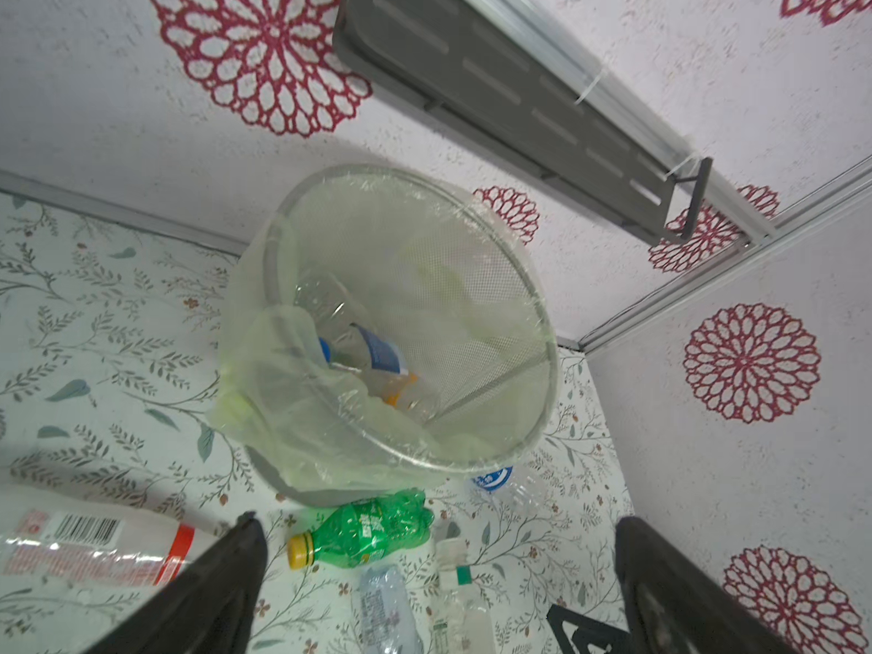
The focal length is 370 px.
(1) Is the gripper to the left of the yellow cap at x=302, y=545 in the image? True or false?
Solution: False
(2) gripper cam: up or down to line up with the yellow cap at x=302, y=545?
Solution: Down
